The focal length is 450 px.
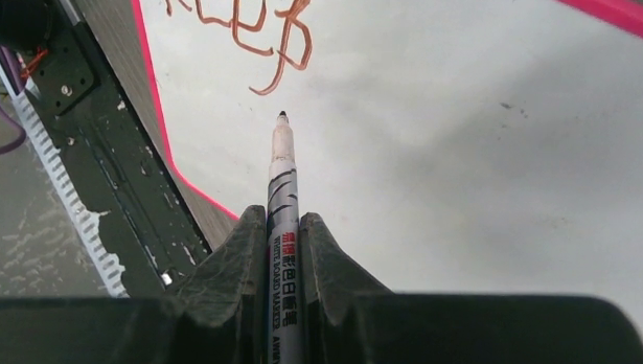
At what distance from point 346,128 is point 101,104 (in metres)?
0.329

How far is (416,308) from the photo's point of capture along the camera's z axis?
3.4 cm

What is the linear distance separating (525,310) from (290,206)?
10.7 cm

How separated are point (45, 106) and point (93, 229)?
14.3cm

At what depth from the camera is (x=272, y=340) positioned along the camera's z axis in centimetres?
10.2

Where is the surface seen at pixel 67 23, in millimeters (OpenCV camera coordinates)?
(-263, -164, 445)

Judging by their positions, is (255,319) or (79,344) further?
(255,319)

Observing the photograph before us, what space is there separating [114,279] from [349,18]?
1.299ft

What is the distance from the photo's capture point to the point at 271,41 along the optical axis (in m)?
0.211

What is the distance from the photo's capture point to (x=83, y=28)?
1.461ft

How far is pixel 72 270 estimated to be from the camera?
47.1 cm

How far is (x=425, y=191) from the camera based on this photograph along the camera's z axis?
0.223 metres

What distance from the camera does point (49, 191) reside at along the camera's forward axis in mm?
473

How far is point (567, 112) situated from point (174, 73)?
22.1 centimetres

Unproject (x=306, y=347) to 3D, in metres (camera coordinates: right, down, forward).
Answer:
(-0.003, 0.036, 0.099)

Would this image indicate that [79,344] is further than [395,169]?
No

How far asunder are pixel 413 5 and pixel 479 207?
98 millimetres

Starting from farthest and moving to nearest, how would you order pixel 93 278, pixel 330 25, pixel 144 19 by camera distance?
pixel 93 278 > pixel 144 19 > pixel 330 25

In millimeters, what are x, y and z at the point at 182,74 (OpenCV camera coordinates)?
(-87, -67, 277)

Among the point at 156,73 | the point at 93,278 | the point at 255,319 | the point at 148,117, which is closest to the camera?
the point at 255,319

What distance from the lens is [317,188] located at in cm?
27.8

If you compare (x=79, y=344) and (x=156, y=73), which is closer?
(x=79, y=344)

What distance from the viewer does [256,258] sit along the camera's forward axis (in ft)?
0.339
